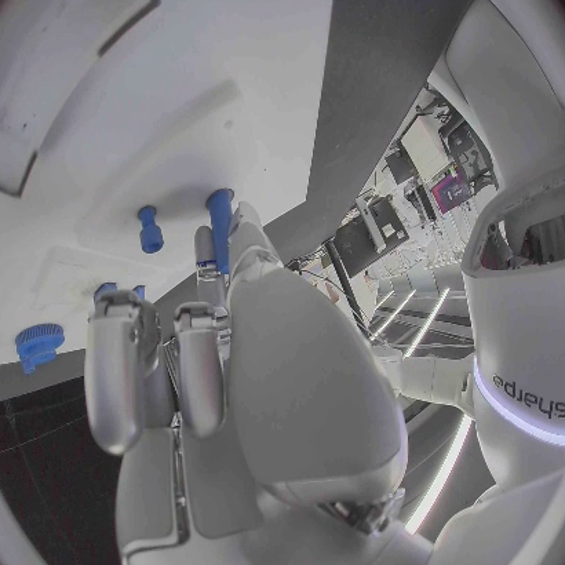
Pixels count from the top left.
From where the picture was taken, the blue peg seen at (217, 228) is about 12 centimeters away.
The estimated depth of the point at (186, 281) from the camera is 24 centimeters.
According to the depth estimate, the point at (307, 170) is 17 centimeters from the camera.
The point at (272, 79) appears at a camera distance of 7 centimeters.
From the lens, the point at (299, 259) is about 62 centimeters away.
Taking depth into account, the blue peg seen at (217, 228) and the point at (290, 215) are 16 centimeters apart.
